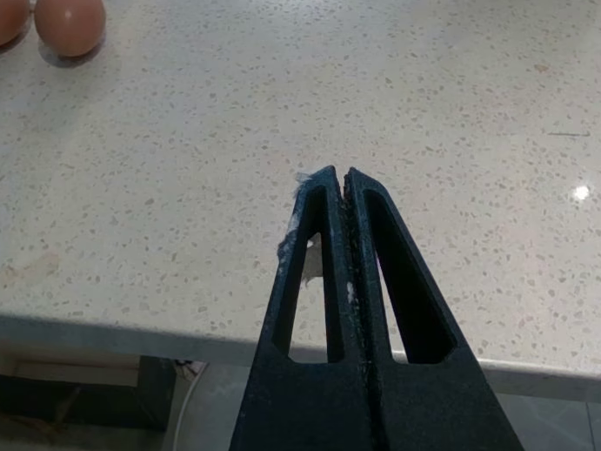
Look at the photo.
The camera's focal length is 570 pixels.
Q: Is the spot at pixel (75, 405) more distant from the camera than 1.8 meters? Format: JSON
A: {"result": false}
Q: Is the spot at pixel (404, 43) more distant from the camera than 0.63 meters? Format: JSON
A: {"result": false}
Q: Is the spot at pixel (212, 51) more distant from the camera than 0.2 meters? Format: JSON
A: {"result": true}
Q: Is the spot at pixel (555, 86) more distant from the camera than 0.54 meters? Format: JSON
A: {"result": false}
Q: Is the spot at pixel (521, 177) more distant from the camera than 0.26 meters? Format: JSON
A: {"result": true}
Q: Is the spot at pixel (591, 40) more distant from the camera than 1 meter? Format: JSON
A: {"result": false}
